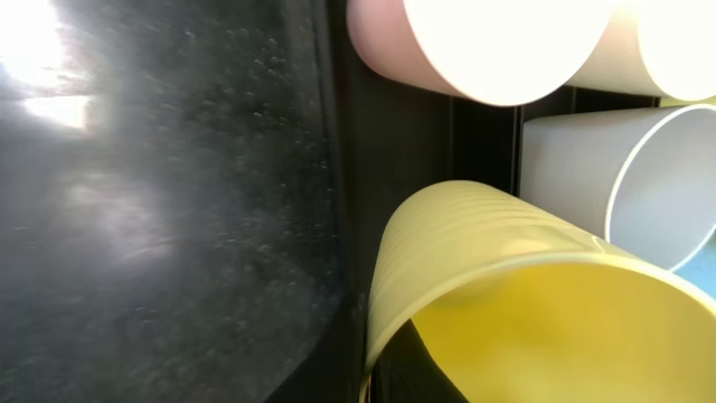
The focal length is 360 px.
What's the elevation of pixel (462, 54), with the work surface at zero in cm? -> 8.9
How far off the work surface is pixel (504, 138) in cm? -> 4.3
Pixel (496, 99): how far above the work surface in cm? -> 8.9
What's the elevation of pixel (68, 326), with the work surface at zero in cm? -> 0.0
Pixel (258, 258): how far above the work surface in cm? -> 0.0
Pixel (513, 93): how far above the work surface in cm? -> 8.9
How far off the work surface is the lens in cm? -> 18.4
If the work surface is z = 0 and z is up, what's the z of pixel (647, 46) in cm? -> 8.7
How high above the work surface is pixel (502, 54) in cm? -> 8.8
